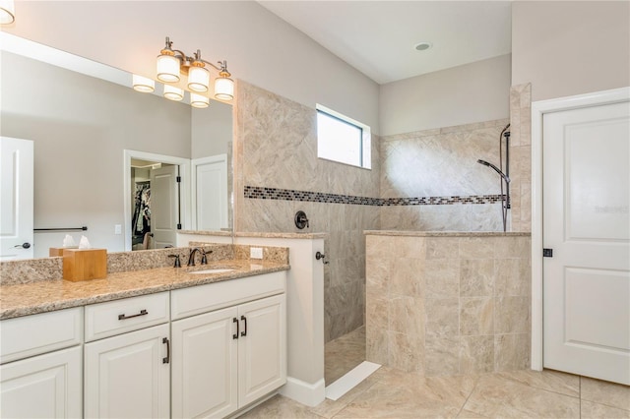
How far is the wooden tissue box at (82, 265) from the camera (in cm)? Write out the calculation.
Edges: (62, 265), (107, 265)
Actual size ≈ 22.9 cm
Size in the image = 107 − 62 = 45 px
Focal length ≈ 350 px
Depth = focal length × actual size ÷ size in the image = 350 × 22.9 ÷ 45 = 178.1 cm
